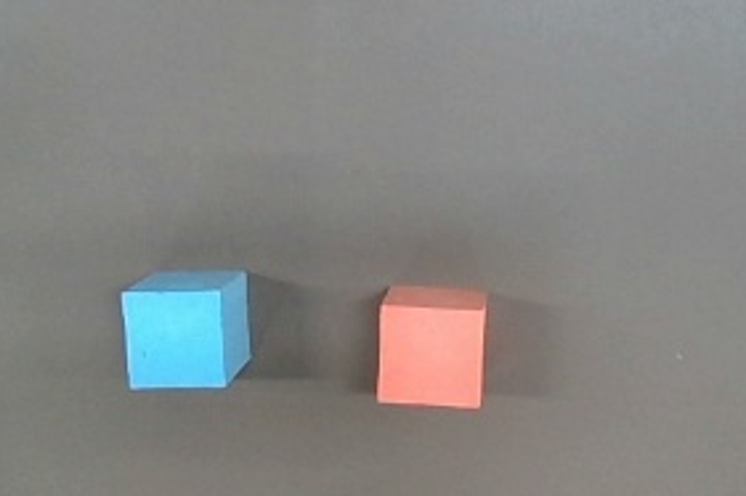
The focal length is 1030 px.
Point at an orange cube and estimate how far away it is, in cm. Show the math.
Location: (431, 324)
Opposite edges: (429, 403), (435, 287)
Span in the image = √((435 − 429)² + (403 − 287)²) = 116 px
True span ≈ 7.1 cm
Distance from the camera = focal length × true span / span in the image = 1030 × 7.1 / 116 = 63.0 cm
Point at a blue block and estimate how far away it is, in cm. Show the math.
Location: (184, 316)
Opposite edges: (126, 331), (248, 326)
Span in the image = √((248 − 126)² + (331 − 326)²) = 122 px
True span ≈ 7.2 cm
Distance from the camera = focal length × true span / span in the image = 1030 × 7.2 / 122 = 60.8 cm
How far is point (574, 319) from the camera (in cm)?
66.4
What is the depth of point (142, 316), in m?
0.600
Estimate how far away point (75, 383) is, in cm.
67.3
